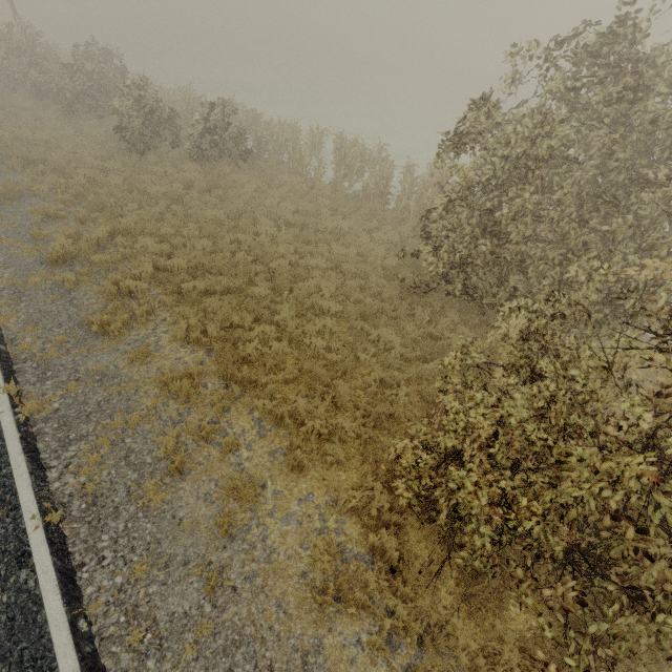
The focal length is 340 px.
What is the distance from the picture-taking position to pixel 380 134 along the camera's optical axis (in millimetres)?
26750

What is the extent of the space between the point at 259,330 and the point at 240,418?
221 cm

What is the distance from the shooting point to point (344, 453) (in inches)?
257

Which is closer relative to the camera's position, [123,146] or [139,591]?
[139,591]

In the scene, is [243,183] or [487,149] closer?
[487,149]

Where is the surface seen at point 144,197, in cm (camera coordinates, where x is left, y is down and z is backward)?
(715, -515, -1253)

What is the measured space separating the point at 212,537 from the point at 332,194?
541 inches

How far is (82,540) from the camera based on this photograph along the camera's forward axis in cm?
485

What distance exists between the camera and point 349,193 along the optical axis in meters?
15.3

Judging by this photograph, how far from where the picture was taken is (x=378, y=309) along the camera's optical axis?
9.53 m

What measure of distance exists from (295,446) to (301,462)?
1.13 ft

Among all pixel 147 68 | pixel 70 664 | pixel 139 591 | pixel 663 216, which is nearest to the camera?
pixel 70 664

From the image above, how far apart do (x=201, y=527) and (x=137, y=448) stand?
74.4 inches

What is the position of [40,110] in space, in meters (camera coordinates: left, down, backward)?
(17.36, -13.23, -19.73)

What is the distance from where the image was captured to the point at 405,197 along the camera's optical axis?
13547 mm

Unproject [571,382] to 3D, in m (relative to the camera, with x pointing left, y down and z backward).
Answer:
(-3.00, 0.59, -4.27)

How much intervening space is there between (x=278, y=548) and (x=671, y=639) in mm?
5189

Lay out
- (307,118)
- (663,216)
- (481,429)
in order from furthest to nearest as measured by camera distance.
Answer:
(307,118) → (663,216) → (481,429)

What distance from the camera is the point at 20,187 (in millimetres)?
11766
